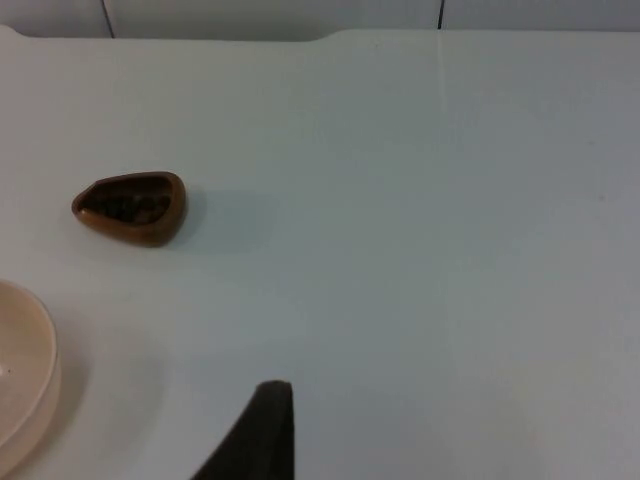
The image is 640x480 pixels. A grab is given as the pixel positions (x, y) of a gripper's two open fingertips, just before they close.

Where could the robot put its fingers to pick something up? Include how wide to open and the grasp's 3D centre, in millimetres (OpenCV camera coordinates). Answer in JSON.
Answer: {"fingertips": [[102, 247], [195, 198]], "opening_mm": 90, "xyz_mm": [-145, -30, 527]}

